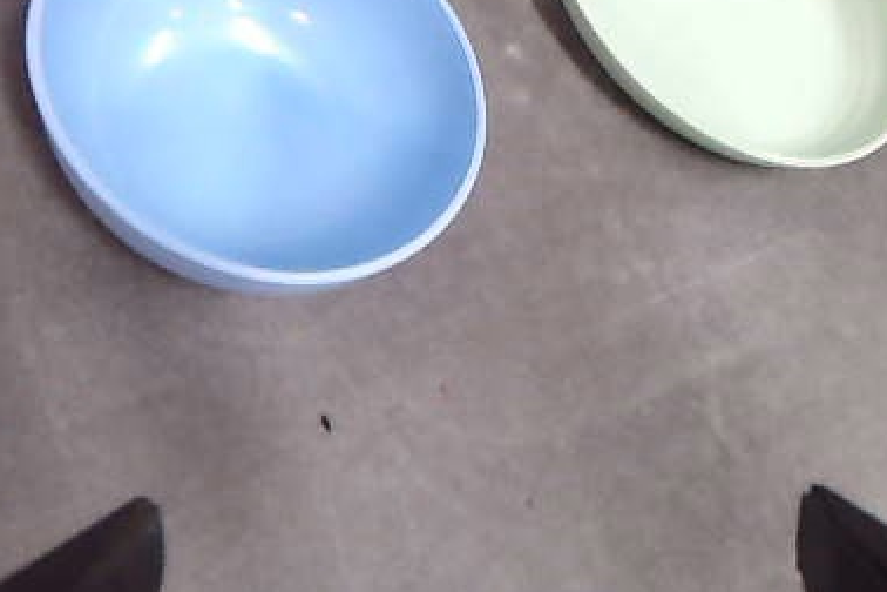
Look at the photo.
Input: In the image from the wrist camera, what shift lines the gripper up on the blue bowl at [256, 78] (mm)?
Output: left 79 / up 4
Input: Distance from the jaw tips to the blue bowl along the approach axis (mm)?
Output: 258
